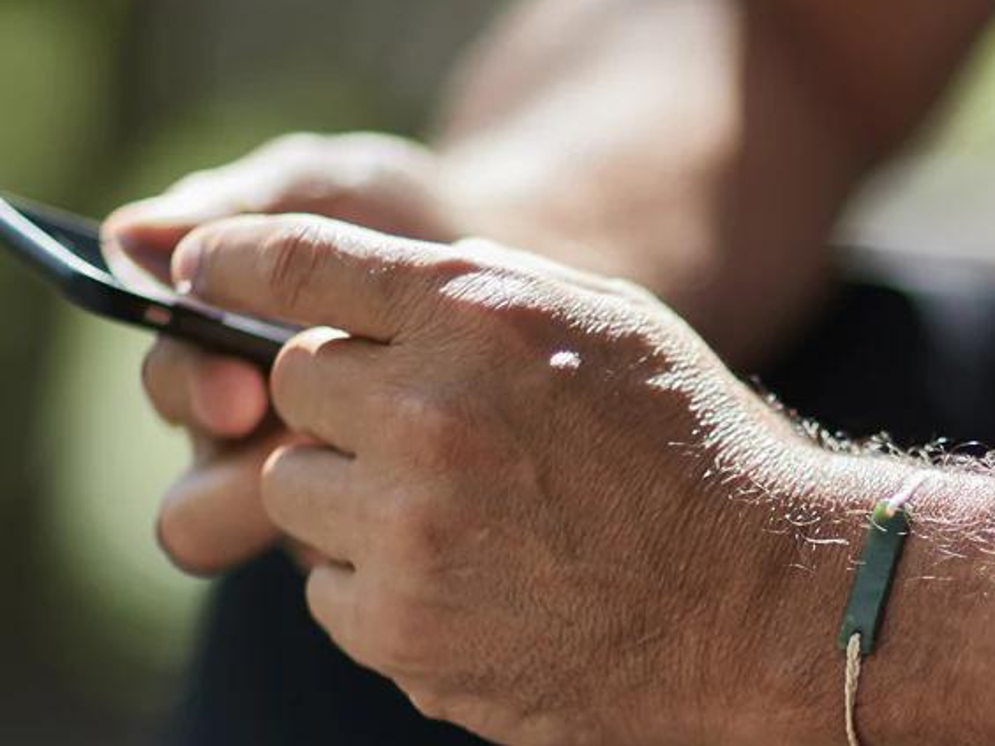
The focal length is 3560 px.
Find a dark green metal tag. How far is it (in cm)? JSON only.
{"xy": [874, 575], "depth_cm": 69.1}
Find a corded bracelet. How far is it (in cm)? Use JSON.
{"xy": [860, 648], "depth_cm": 69.1}
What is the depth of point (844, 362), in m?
0.94
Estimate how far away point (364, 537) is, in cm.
71.7
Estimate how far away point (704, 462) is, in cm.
70.9
